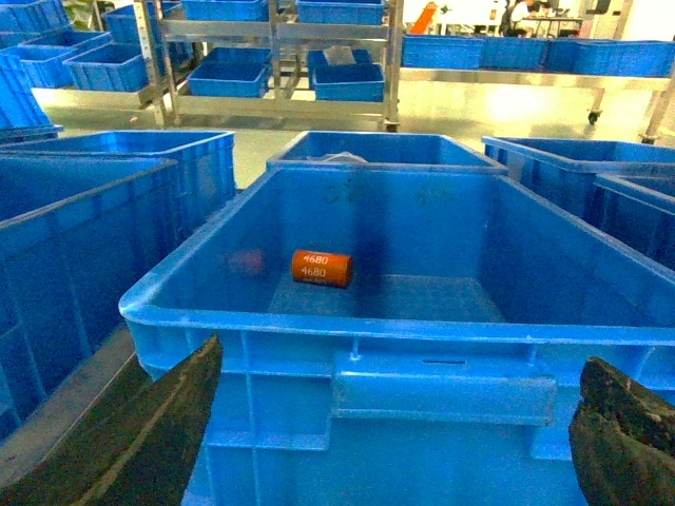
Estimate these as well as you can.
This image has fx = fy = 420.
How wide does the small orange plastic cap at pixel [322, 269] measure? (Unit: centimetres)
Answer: 4.7 centimetres
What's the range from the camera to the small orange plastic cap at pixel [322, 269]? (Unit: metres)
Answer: 0.584 metres
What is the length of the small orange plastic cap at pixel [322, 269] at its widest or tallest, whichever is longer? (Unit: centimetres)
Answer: 8.6 centimetres
